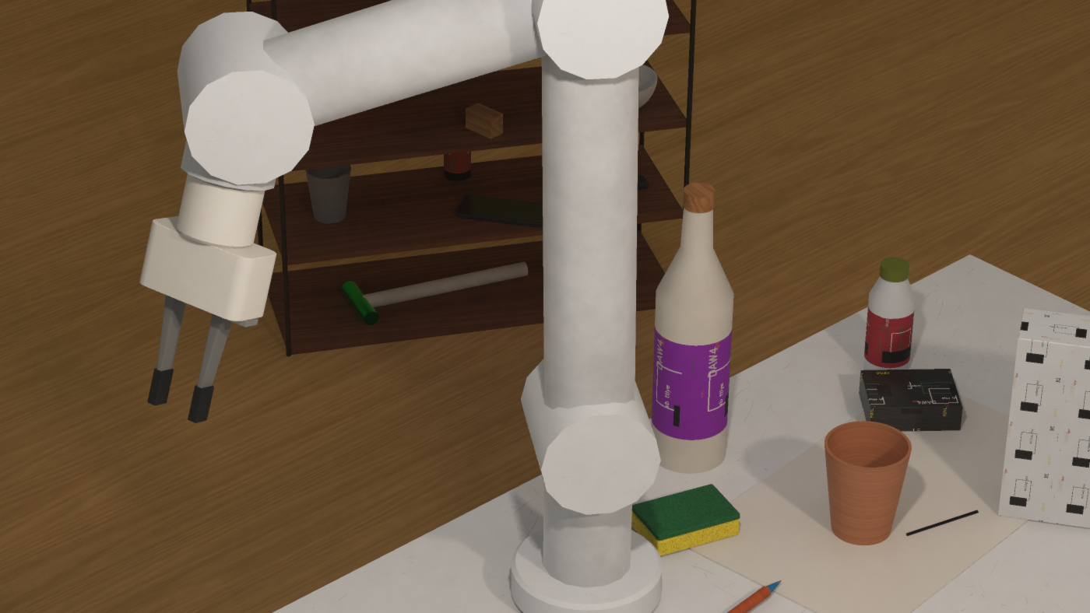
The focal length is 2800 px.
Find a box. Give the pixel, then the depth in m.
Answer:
(911, 399), 2.857 m

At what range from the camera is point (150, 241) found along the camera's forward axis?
2.412m

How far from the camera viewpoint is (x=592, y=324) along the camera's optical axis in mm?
2426

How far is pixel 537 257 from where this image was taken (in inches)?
193.27

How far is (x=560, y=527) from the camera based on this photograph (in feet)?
8.360

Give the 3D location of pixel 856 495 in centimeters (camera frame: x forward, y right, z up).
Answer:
(265.1, 29.5, -17.9)

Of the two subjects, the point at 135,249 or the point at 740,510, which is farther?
the point at 135,249

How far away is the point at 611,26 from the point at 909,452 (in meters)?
0.608

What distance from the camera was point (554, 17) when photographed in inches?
88.59

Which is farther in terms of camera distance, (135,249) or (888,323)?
(135,249)

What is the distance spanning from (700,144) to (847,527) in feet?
8.774

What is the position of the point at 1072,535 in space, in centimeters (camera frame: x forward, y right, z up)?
(270.9, 51.0, -22.2)

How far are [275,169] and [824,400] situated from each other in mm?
792

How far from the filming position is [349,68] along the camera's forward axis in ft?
7.594

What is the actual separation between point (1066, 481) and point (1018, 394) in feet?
0.348

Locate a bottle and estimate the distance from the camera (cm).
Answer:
(890,318), 290.9 cm

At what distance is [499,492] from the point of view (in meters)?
4.303

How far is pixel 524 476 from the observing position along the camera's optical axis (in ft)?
14.239

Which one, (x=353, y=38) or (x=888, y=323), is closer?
(x=353, y=38)
